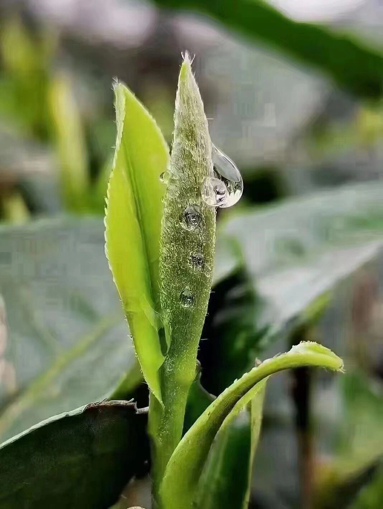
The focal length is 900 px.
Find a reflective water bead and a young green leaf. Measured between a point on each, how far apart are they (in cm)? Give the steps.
Reflective water bead: at (227, 177), depth ≈ 6.2 cm
Young green leaf: at (182, 263), depth ≈ 5.5 cm
Gap in the image plane ≈ 0.7 cm
Depth gap = 6.2 - 5.5 = 0.7 cm
Total distance = √(gap in the image plane² + depth gap²) = √(0.7² + 0.7²) = 1.0 cm
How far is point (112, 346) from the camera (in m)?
0.082
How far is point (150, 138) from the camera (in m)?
0.059
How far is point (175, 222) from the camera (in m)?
0.054
